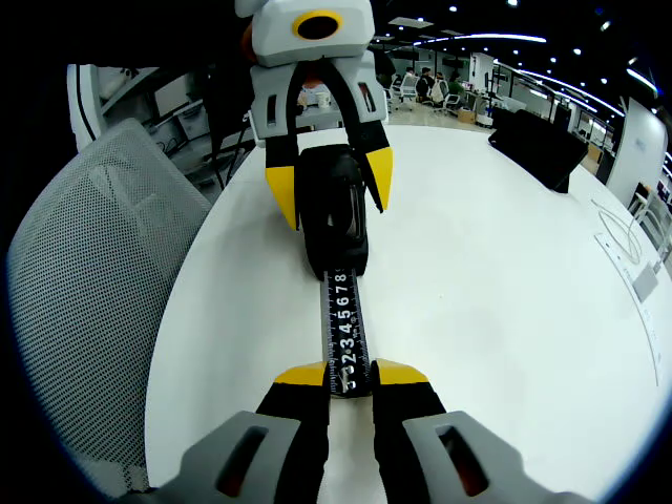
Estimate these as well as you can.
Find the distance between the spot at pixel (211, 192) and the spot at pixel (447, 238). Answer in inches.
~61.7 in.
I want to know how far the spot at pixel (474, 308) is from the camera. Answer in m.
~0.142 m.
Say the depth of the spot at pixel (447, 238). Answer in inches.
~7.6 in.
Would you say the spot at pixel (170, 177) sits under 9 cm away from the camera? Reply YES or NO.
NO.
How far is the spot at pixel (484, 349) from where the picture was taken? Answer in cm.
~12.0 cm.
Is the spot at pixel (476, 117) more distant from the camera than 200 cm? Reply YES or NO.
YES.
